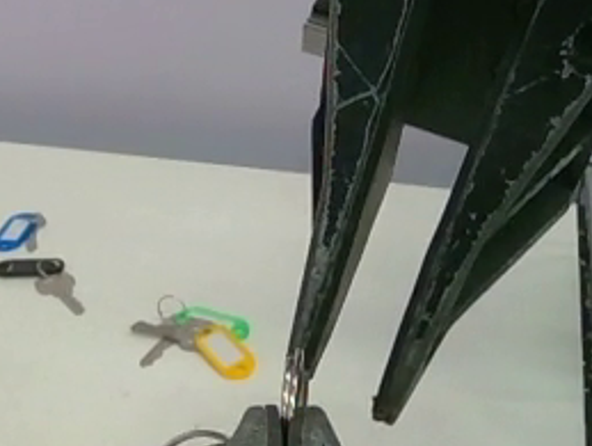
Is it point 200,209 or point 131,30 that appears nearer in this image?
point 200,209

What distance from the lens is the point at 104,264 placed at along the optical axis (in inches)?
24.47

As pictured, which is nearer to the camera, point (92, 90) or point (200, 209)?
point (200, 209)

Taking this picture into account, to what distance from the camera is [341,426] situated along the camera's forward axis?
0.478 m

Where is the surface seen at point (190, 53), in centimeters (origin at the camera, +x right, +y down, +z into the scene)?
(-9.1, -14.4, 78.7)

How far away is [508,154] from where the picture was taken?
16.5 cm

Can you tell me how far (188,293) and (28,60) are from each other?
35.2 cm

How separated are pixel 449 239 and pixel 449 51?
52 millimetres

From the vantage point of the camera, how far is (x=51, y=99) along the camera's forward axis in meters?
0.840

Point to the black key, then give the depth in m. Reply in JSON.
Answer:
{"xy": [35, 273], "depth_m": 0.608}

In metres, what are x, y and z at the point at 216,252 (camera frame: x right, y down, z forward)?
(-0.057, 0.022, 0.638)

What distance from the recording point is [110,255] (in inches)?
24.96

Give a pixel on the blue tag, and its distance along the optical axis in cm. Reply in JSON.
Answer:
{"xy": [19, 232], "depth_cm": 65.4}

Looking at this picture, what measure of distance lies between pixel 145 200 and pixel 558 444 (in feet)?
1.239

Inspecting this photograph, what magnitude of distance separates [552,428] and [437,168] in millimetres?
331

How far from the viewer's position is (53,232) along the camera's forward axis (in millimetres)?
661

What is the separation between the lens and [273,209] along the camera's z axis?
2.280 feet

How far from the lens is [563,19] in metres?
0.157

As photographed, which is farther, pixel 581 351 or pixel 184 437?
pixel 581 351
